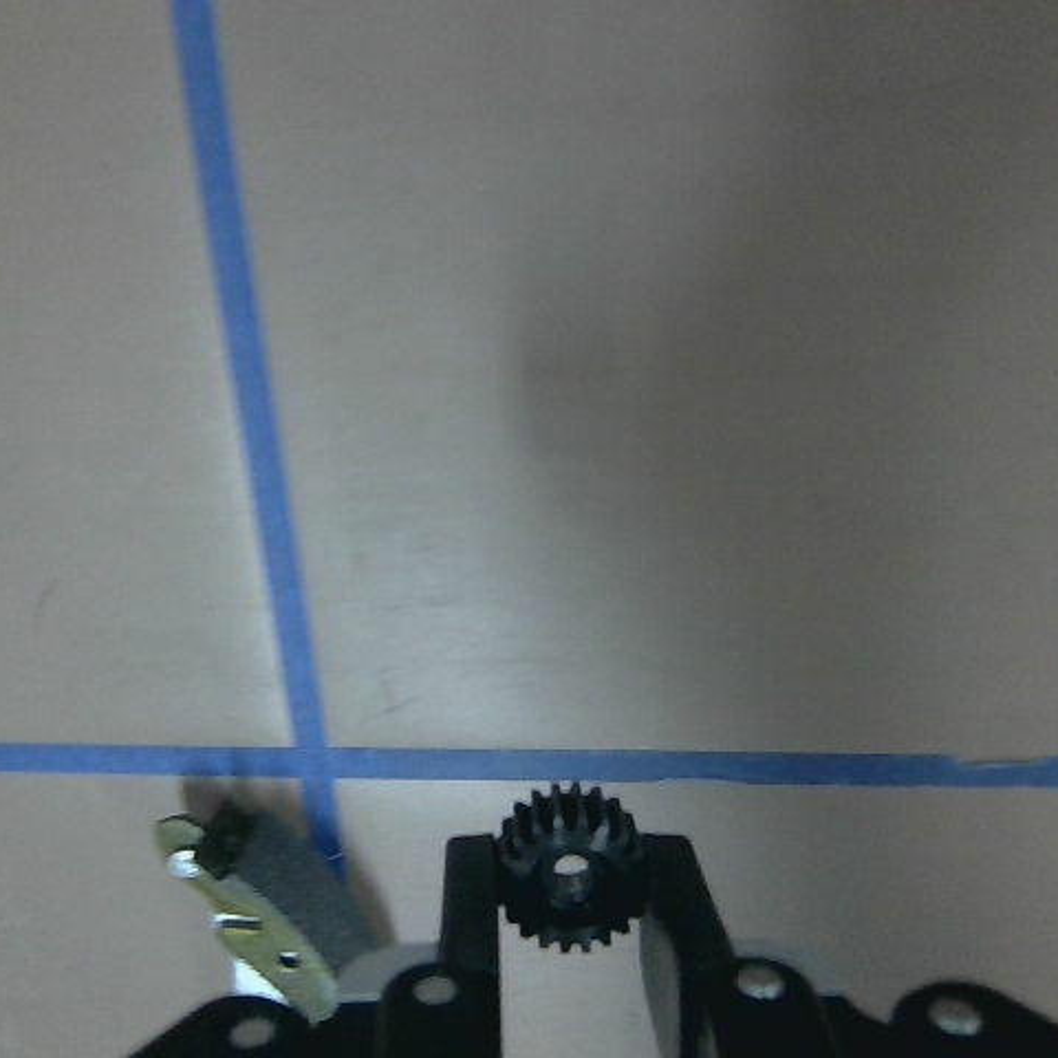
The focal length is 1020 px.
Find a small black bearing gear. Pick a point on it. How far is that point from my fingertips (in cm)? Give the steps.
Where the fingertips would meet: at (567, 899), depth ≈ 16.0 cm
Small black bearing gear: at (574, 887), depth ≈ 14.2 cm
Forward = object depth - fingertip depth = 14.2 - 16.0 = -1.8 cm
Right of the fingertips ≈ -0.1 cm
Down from the fingertips ≈ -0.8 cm
Total distance = sqrt(forward^2 + right^2 + down^2) = sqrt((-1.8)^2 + (-0.1)^2 + (-0.8)^2) = 2.0 cm
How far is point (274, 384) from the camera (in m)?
0.259
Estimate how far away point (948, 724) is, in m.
0.271
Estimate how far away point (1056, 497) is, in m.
0.250
